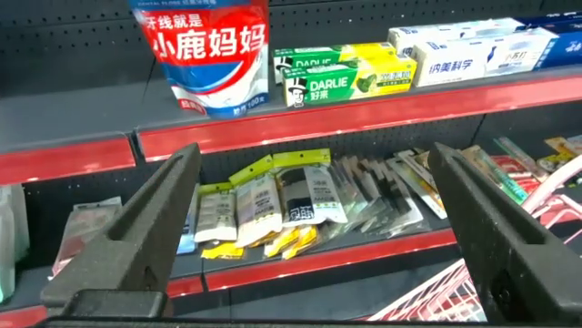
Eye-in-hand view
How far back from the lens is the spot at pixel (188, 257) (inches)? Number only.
27.5

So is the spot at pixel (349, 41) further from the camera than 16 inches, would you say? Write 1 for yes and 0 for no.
1

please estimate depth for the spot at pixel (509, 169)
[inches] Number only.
36.5

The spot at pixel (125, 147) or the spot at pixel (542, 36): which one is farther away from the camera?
spot at pixel (542, 36)

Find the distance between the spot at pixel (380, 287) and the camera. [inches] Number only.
39.9

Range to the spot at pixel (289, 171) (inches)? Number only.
30.1

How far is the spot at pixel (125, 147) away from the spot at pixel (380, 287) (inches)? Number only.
36.4

